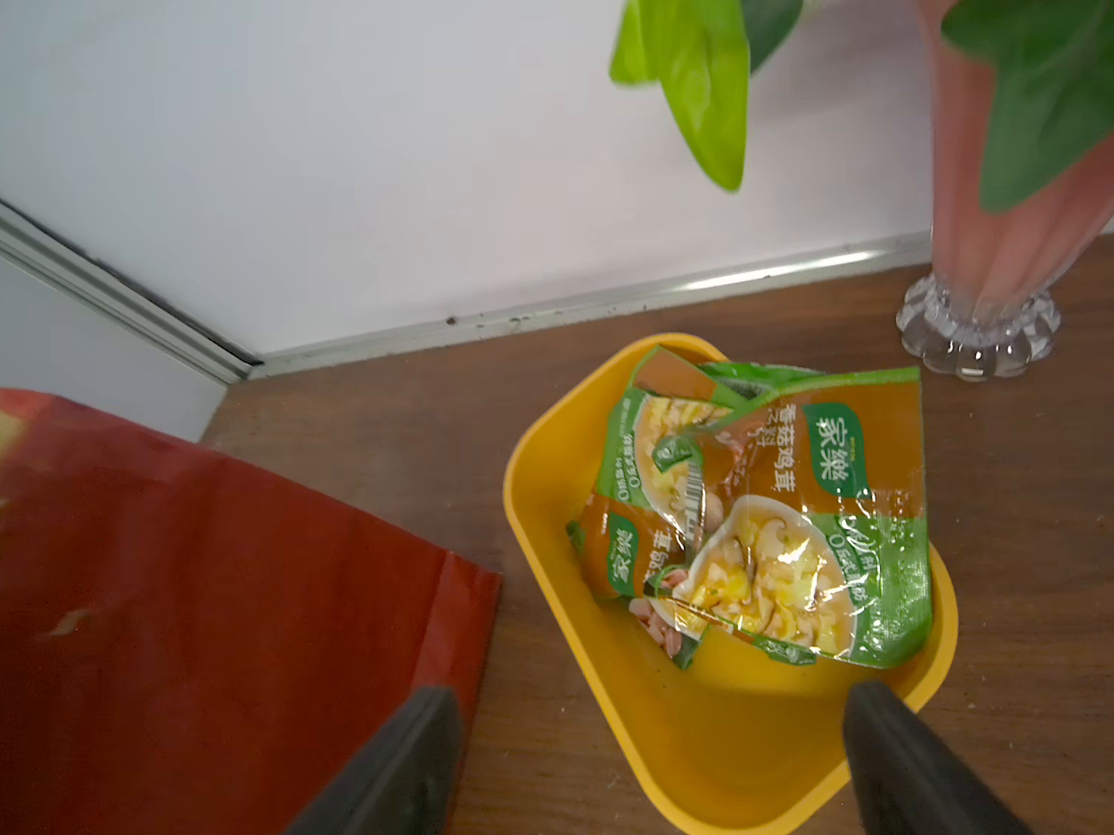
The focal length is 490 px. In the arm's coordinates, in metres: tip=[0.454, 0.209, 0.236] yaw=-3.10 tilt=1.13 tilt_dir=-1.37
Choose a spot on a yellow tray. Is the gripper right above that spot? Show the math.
Yellow tray: pixel (726, 729)
Spot straight below the gripper: (754, 769)
Error right in the image ~ -0.011 m
Error up in the image ~ 0.016 m
Image right, in the arm's axes = (cos(yaw), sin(yaw)) = (cos(-3.10), sin(-3.10)) = (-0.999, -0.042)
Image up, in the arm's axes = (-sin(yaw), cos(yaw)) = (0.042, -0.999)
Move = error right * image right + error up * image up = -0.011 * (-0.999, -0.042) + 0.016 * (0.042, -0.999) = (0.012, -0.016) m
Target = tip + move = (0.454, 0.209) + (0.012, -0.016) = (0.466, 0.193) m
Length of the move = sqrt(0.012**2 + (-0.016)**2) = 0.02000 m
Lined up (within 0.02 m)? 0.02000 >= 0.02, so no
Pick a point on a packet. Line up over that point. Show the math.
Packet: pixel (805, 573)
Spot straight below the gripper: (754, 769)
Error right in the image ~ 0.042 m
Error up in the image ~ 0.068 m
Image right, in the arm's axes = (cos(yaw), sin(yaw)) = (cos(-3.10), sin(-3.10)) = (-0.999, -0.042)
Image up, in the arm's axes = (-sin(yaw), cos(yaw)) = (0.042, -0.999)
Move = error right * image right + error up * image up = 0.042 * (-0.999, -0.042) + 0.068 * (0.042, -0.999) = (-0.039, -0.070) m
Target = tip + move = (0.454, 0.209) + (-0.039, -0.070) = (0.415, 0.139) m
Length of the move = sqrt((-0.039)**2 + (-0.070)**2) = 0.080 m
Lined up before the move (within 0.02 m)? 0.080 >= 0.02, so no
